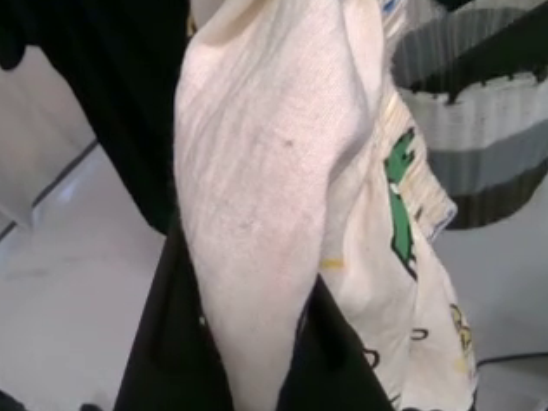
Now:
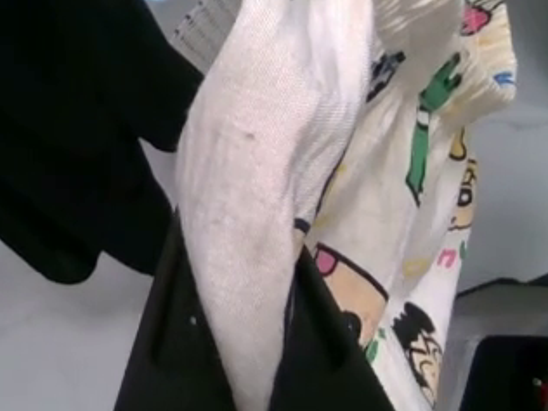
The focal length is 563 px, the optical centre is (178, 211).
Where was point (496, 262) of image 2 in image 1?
out of view
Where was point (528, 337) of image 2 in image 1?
out of view
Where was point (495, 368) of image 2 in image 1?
out of view
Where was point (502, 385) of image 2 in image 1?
out of view
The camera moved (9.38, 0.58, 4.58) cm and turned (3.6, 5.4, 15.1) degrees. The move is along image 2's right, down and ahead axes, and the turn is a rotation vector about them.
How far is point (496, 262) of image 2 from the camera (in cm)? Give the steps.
Same point in image 1: out of view, so can't triangulate
Depth by eye ≈ 101.8 cm
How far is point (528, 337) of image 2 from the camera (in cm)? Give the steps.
Same point in image 1: out of view, so can't triangulate
Depth by eye ≈ 74.4 cm
